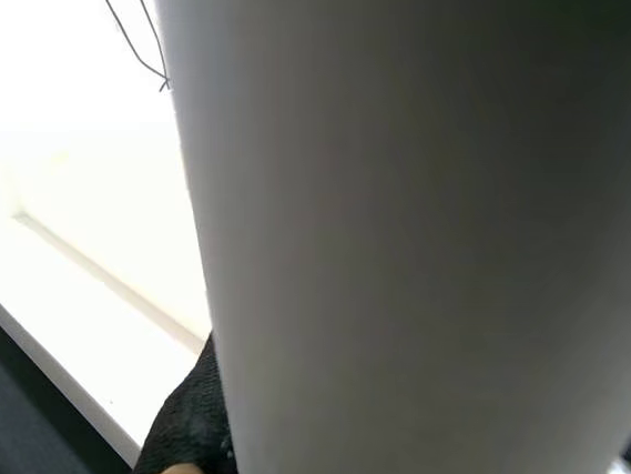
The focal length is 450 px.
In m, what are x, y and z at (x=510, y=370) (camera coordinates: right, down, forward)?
(0.023, 0.016, 0.054)

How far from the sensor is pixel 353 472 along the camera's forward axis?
0.065 m

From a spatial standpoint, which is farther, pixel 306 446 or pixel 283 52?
pixel 306 446

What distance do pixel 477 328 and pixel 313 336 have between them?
0.064ft

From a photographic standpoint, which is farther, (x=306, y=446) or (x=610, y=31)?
(x=306, y=446)

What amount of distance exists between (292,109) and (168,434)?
53 mm

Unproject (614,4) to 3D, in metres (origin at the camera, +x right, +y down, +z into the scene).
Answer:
(0.024, -0.018, 0.036)

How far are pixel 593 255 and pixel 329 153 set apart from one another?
0.030 metres

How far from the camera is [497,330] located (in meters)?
0.051

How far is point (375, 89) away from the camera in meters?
0.043

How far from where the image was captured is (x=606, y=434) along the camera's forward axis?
2.43 inches

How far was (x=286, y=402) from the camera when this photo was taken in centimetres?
6.3

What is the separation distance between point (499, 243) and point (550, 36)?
0.020 m

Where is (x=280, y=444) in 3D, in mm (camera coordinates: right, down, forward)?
(-5, 31, 67)

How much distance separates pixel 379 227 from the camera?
4.8cm

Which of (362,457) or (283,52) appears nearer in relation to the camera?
(283,52)

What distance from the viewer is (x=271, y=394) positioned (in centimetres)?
6.3

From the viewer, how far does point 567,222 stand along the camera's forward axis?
0.147 feet

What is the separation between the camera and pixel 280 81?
0.045 metres

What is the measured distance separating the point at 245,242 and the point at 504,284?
3.0cm
